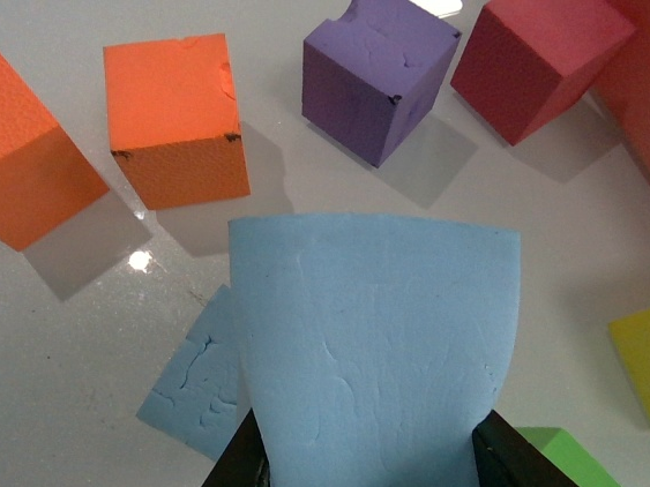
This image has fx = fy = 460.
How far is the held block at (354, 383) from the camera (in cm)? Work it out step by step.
Physical size ~ 4.6 cm
Endpoints: (246, 383), (502, 383)
Apparent size = 502 - 246 = 256 px
Depth = focal length * physical size / apparent size = 460 * 4.6 / 256 = 8.3 cm
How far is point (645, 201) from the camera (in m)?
0.280
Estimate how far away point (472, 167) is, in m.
0.282
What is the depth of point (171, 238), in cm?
25.9
